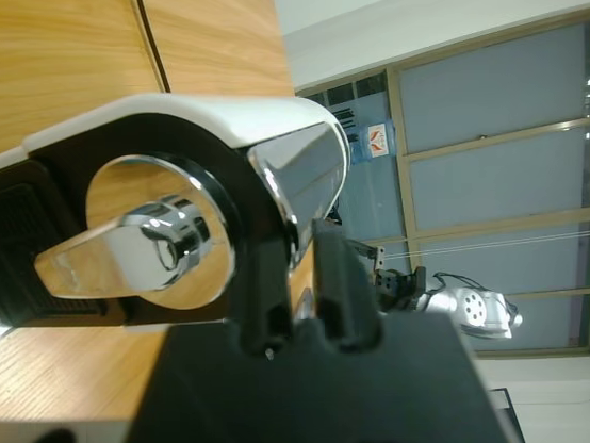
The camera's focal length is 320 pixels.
(1) How far does the camera sit from the surface at (442, 128)? Roughly is fine.
Solution: About 2.2 metres
(2) At which pixel can you see the chrome lever, and how far away, in meters?
Solution: (168, 240), 0.1 metres
